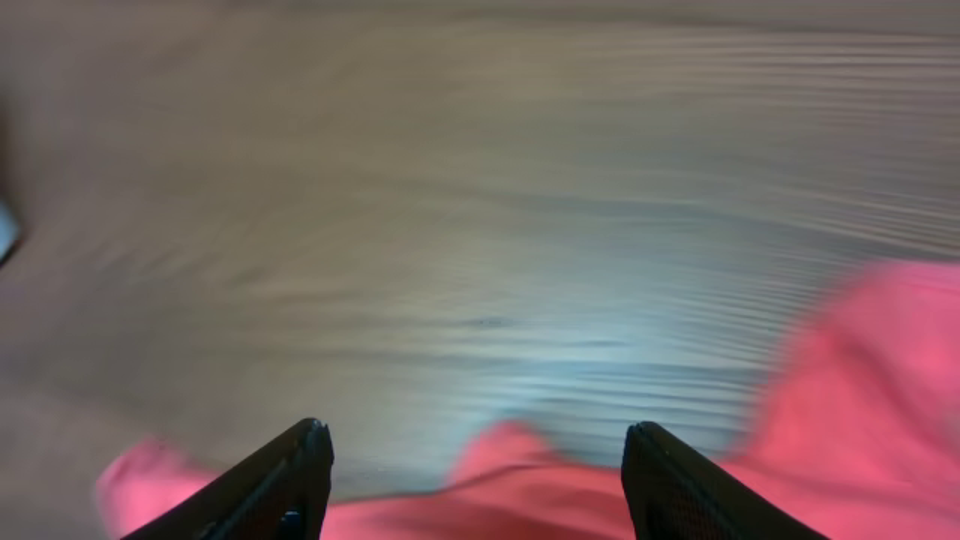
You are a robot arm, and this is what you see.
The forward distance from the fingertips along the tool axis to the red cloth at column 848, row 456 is 5.0 inches.
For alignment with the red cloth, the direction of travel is right.
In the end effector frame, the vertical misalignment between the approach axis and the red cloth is 5.2 inches down.
